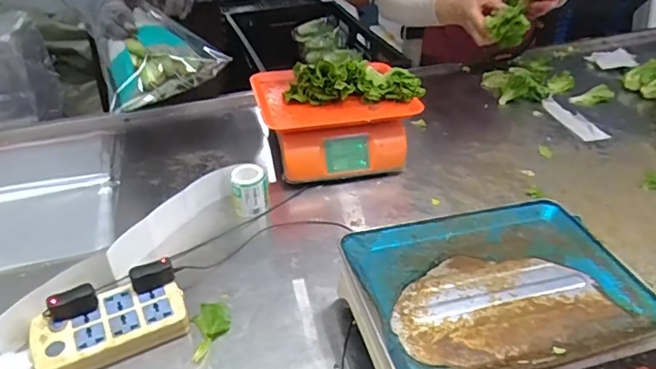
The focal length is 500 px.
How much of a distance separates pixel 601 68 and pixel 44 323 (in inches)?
52.33

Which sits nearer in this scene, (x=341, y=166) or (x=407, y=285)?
(x=407, y=285)

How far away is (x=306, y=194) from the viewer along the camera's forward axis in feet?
3.004

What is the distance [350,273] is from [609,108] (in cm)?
86.2

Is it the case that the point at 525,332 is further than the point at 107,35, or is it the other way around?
the point at 107,35

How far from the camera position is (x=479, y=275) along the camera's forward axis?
0.619m

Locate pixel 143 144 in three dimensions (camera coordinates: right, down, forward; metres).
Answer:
(-0.375, -0.081, 1.028)

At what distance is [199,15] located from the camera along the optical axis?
4.277 feet

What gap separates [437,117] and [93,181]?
0.716m

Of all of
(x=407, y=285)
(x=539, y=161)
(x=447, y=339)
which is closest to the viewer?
(x=447, y=339)

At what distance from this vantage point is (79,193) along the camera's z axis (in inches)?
35.20

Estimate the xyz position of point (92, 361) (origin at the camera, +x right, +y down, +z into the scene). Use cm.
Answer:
(-28.0, 21.0, 59.9)

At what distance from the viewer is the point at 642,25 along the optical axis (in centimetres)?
178.1

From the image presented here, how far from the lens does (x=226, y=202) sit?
0.895 m

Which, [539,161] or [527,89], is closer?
[539,161]

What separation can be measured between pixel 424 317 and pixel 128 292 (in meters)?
0.393

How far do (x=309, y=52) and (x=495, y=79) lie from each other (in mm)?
616

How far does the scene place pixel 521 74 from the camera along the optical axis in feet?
3.971

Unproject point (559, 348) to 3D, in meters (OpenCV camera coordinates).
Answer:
(0.240, 0.170, 0.524)

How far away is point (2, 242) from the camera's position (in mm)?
796

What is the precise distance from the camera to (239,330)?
2.191 ft

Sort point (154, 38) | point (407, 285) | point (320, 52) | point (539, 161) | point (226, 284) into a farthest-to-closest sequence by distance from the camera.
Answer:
point (320, 52), point (539, 161), point (154, 38), point (226, 284), point (407, 285)

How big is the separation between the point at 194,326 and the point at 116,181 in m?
0.385
